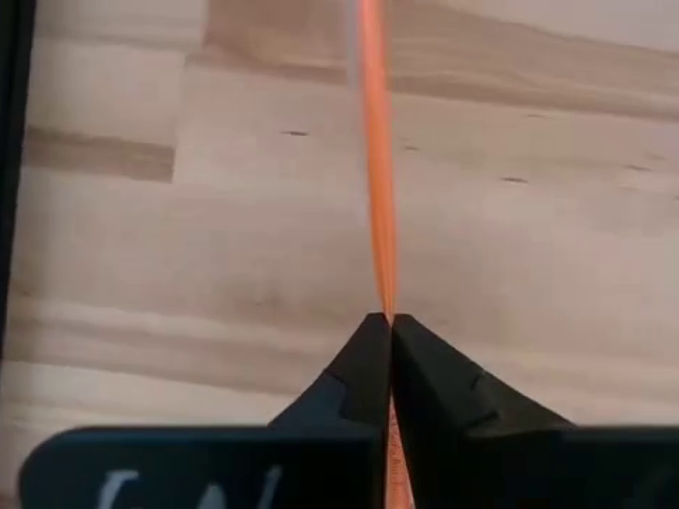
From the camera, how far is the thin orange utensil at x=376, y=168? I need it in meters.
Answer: Close to 0.159 meters.
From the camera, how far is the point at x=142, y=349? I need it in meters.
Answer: Close to 0.160 meters.
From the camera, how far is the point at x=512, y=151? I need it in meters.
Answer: Close to 0.158 meters.
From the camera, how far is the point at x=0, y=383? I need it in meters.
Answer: Close to 0.161 meters.
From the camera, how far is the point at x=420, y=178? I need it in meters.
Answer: Close to 0.158 meters.
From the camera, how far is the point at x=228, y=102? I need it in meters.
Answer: Close to 0.159 meters.
